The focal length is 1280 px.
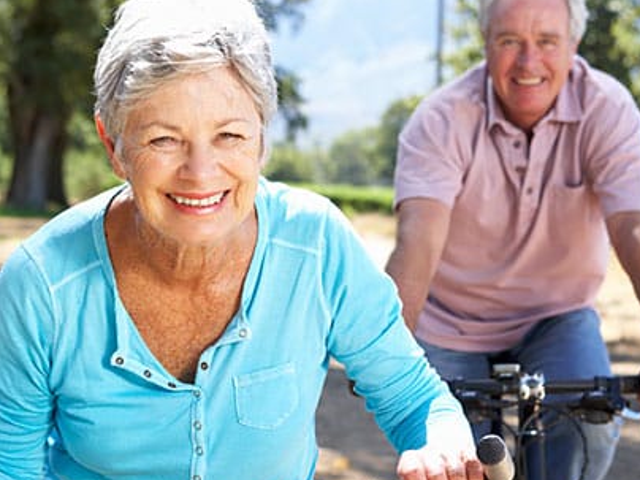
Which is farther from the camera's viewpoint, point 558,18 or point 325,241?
point 558,18

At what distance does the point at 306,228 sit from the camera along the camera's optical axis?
2.35 metres

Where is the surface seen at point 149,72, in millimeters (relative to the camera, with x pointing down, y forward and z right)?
(-270, 2063, -274)

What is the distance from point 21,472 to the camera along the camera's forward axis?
2.23 metres

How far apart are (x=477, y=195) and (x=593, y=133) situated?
14.1 inches

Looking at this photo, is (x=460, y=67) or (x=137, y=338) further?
(x=460, y=67)

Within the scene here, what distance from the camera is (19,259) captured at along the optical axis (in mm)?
2222

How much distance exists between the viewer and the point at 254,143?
2.18 m

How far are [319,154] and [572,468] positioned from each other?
39.6 ft

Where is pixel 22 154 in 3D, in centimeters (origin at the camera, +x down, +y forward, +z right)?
(-212, 3182, -738)

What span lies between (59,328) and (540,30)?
172cm

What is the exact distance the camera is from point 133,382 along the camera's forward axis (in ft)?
7.35

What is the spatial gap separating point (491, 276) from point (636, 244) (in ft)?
1.40

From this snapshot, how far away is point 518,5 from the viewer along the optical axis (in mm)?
3406

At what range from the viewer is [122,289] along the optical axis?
2.29 metres

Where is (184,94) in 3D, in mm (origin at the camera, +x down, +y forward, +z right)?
(-237, 2080, -220)

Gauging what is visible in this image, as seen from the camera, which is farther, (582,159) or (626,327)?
(626,327)

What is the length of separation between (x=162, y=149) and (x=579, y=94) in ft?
5.87

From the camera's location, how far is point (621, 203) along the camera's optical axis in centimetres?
342

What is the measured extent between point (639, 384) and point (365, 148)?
10890 millimetres

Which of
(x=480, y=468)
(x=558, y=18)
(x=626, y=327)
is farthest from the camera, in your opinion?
(x=626, y=327)

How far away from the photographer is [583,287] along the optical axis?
3576 millimetres

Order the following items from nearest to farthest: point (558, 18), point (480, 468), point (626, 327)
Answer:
point (480, 468), point (558, 18), point (626, 327)
